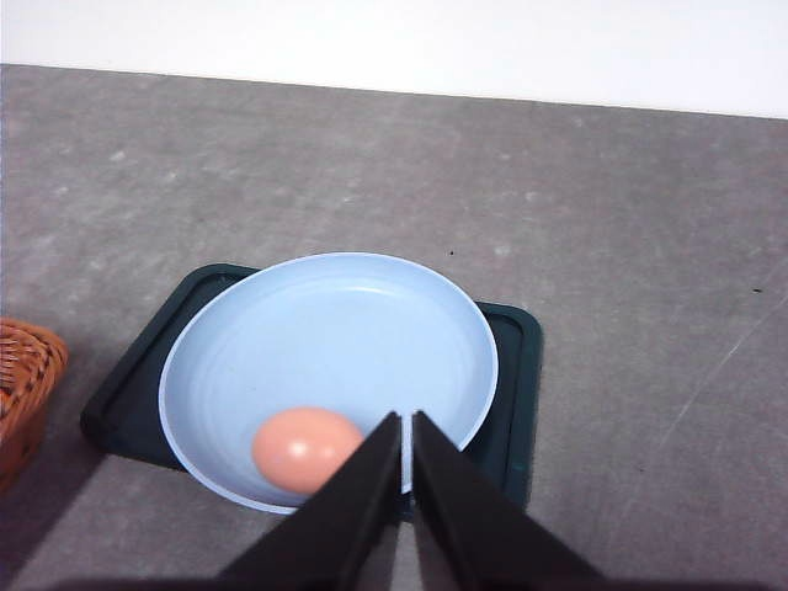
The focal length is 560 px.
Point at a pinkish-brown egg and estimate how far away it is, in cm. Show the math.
Position in the image: (303, 447)
Edge pixels: (267, 480), (334, 413)
Size in pixels = √((334 − 267)² + (480 − 413)²) = 95 px
Physical size ≈ 4.6 cm
Depth = focal length × physical size / size in pixels = 560 × 4.6 / 95 = 27.1 cm
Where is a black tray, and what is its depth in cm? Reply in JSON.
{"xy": [134, 382], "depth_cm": 36.3}
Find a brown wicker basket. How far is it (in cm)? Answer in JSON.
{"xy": [20, 368], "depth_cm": 31.9}
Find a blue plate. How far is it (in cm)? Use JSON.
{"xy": [331, 331], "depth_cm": 38.3}
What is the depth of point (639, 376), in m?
0.359
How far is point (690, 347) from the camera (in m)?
0.374
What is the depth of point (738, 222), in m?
0.473
